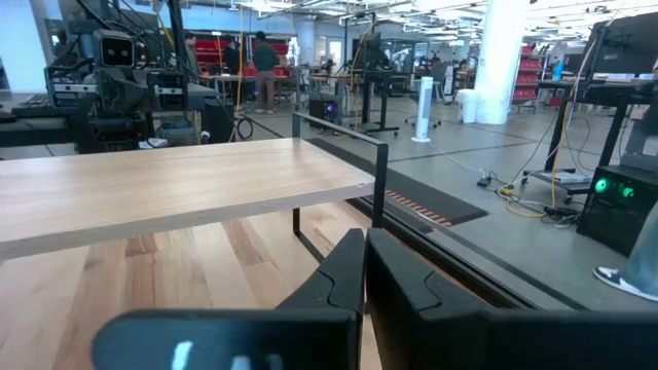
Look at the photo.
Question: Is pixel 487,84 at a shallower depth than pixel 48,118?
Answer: No.

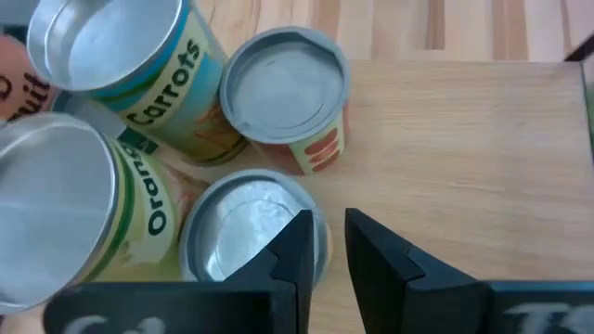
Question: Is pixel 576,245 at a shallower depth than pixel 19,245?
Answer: No.

